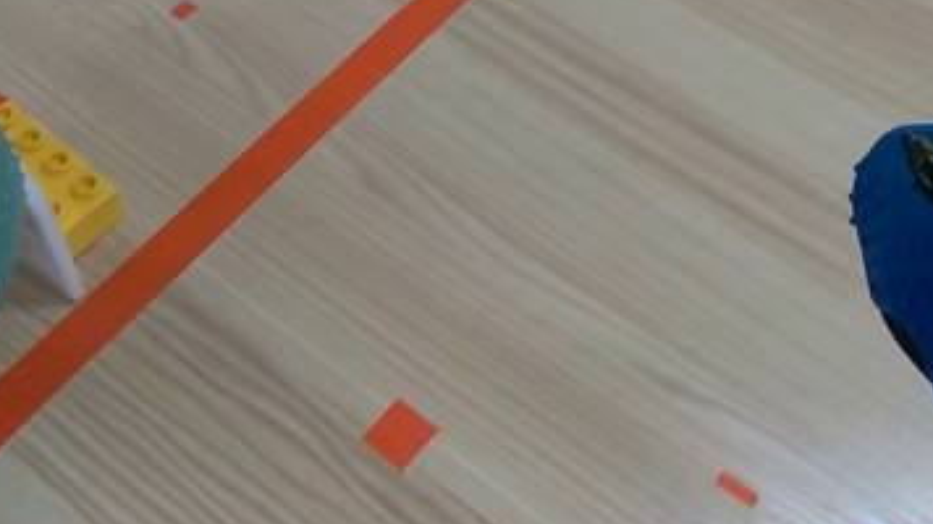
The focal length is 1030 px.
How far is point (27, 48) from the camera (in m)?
0.439
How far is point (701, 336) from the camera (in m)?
0.392
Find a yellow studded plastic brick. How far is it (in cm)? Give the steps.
Position in the image: (85, 203)
Edge pixels: (28, 113), (101, 234)
Apparent size = sqrt((101 - 28)**2 + (234 - 113)**2) = 141 px
True size ~ 5.7 cm
Distance from the camera = focal length * true size / apparent size = 1030 * 5.7 / 141 = 41.6 cm
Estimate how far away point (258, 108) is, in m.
0.432
